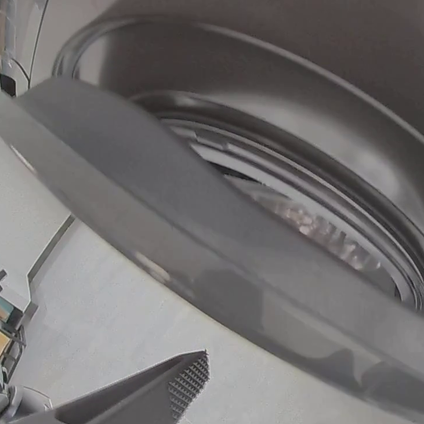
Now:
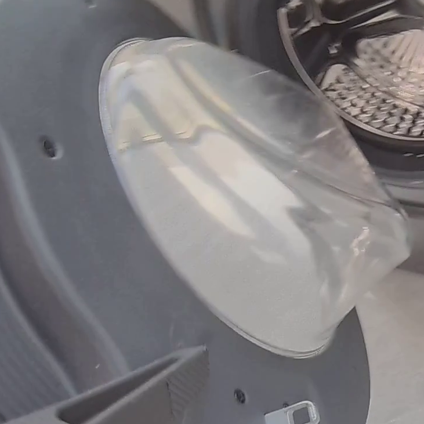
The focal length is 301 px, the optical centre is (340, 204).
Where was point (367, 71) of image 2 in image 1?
hidden
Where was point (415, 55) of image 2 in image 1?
hidden
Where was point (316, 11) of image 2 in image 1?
hidden
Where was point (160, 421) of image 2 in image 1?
on the gripper
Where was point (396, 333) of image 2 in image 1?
out of view
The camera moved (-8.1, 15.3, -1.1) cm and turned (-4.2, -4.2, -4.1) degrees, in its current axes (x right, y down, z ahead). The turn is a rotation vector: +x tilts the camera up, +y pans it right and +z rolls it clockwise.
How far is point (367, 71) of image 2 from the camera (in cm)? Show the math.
Match in image 1: hidden, so can't triangulate
Depth by eye ≈ 60.8 cm
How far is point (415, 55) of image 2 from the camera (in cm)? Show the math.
Match in image 1: hidden, so can't triangulate
Depth by eye ≈ 53.7 cm
